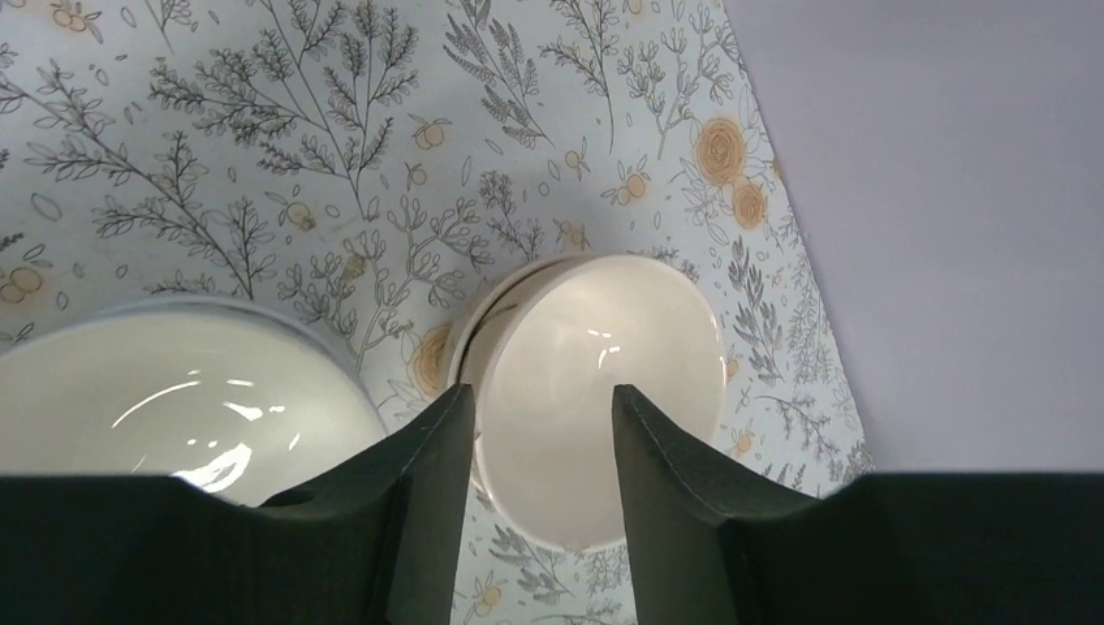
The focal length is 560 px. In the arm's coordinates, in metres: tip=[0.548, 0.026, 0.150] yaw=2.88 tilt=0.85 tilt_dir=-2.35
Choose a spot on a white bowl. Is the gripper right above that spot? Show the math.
White bowl: pixel (603, 322)
Where the gripper would land: (482, 355)
Gap right in the image ≈ 0.078 m
Gap up in the image ≈ -0.002 m
Image right, in the arm's axes = (cos(yaw), sin(yaw)) = (cos(2.88), sin(2.88)) = (-0.966, 0.259)
Image up, in the arm's axes = (-sin(yaw), cos(yaw)) = (-0.259, -0.966)
Move = gap right × image right + gap up × image up = 0.078 × (-0.966, 0.259) + (-0.002) × (-0.259, -0.966) = (-0.075, 0.022) m
New position = tip + move = (0.548, 0.026) + (-0.075, 0.022) = (0.473, 0.048) m
Length of the move = √((-0.075)² + 0.022²) = 0.078 m
Lined up (within 0.02 m)? 0.078 ≥ 0.02, so no
